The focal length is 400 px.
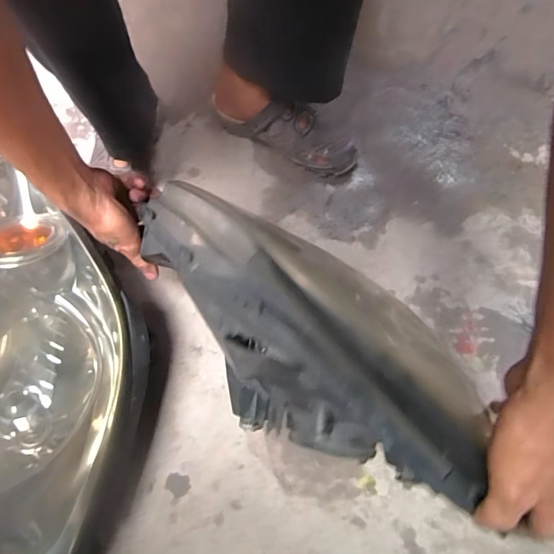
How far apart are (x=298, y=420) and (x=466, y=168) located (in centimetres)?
48.8

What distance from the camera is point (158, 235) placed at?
42.1 cm

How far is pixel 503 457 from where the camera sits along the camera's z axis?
272 mm

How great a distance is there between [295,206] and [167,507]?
446 mm

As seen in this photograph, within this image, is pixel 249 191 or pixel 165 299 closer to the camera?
pixel 165 299

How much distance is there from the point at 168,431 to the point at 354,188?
0.443 meters

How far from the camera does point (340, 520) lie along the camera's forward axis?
0.478 m

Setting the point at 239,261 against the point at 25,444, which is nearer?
the point at 239,261

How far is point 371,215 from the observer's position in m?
0.614

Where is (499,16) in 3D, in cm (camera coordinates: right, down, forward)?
(41.2, -48.1, 74.2)

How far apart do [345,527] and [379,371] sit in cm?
28.3

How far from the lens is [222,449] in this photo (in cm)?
50.8

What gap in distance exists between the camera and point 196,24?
1313mm

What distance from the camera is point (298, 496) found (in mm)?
487

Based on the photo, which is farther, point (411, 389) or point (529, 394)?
point (411, 389)

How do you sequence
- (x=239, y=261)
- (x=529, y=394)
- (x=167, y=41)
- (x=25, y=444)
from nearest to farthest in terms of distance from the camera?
1. (x=529, y=394)
2. (x=239, y=261)
3. (x=25, y=444)
4. (x=167, y=41)

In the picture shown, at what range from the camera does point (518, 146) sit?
0.654m

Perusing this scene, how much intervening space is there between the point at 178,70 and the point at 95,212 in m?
1.118

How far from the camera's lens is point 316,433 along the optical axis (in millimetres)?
340

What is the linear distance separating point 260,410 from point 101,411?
177mm

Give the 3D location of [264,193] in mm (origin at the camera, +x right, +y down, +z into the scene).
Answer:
(-20, -134, 646)

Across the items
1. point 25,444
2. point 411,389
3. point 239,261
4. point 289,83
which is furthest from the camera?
point 289,83

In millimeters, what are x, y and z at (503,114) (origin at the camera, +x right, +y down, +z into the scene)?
(381, -274, 677)
